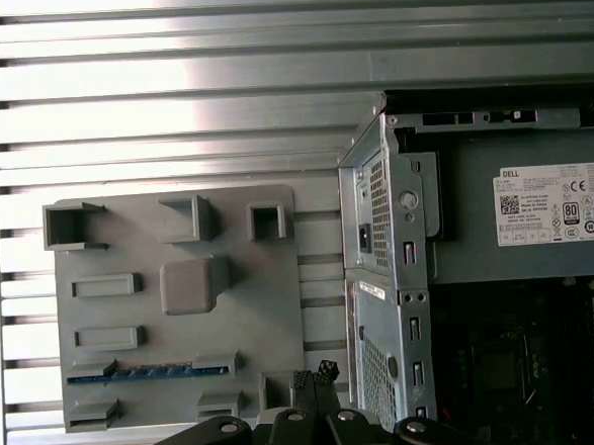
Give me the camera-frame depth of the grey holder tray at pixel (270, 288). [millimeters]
362 millimeters.
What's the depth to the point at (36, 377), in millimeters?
354 millimeters.
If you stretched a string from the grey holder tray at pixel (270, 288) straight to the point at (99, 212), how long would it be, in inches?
6.7 inches.
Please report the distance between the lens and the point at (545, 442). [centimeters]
35.3 centimeters.
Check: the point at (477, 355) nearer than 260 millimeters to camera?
No.
